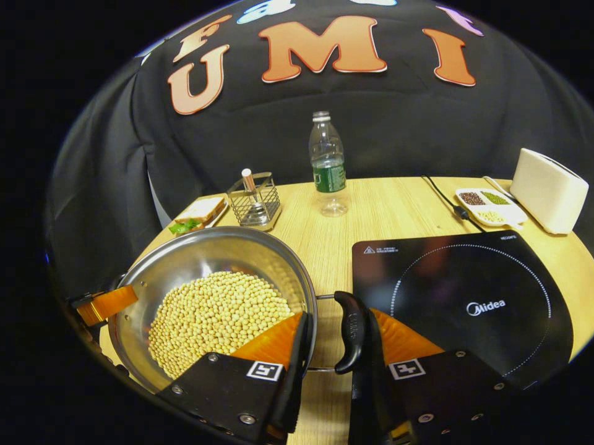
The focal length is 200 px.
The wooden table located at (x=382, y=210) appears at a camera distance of 40.0 centimetres.
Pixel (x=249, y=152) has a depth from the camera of 61.6 centimetres.
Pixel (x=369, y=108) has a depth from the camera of 46.9 centimetres.
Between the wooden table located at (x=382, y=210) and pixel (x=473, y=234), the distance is 21.5 centimetres.
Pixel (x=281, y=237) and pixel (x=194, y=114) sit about 58.1 centimetres from each other.
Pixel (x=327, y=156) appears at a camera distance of 33.3 centimetres.
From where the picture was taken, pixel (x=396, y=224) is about 34.6 centimetres away.
